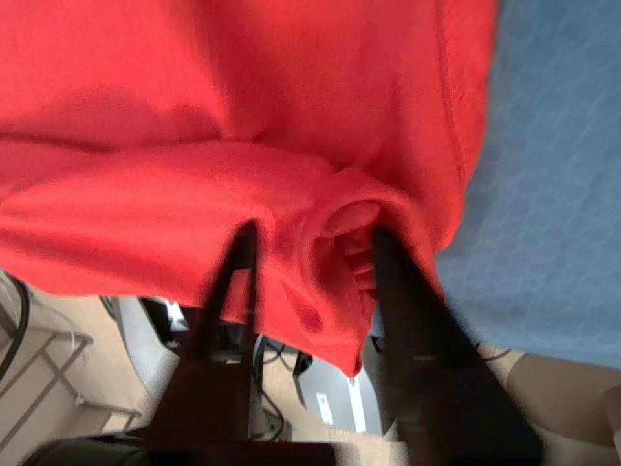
Q1. Give me the range from the camera to pixel [598, 156]. Use inches. Return JSON.
A1. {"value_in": 4.8}

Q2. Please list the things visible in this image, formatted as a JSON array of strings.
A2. ["red cloth", "blue textured surface", "dark gripper fingers", "black cables", "grey and black objects on the floor", "light-coloured floor"]

Q3. which one is more distant pixel [21, 154] or pixel [268, 151]
Return JSON.
A3. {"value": "pixel [21, 154]"}

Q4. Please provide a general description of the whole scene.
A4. Two dark, blurred gripper fingers extend from the bottom of the view towards a folded and creased red cloth. The cloth lies partly over a blue textured surface on the right. Beneath its lower edge, black cables and several grey and black objects are visible on a light-coloured floor.

Q5. If I'm looking through this camera, how far away is the red cloth at [344, 226]? Use inches. Return JSON.
A5. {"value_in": 4.6}

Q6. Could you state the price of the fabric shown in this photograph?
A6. The price of the fabric cannot be determined from the photograph.

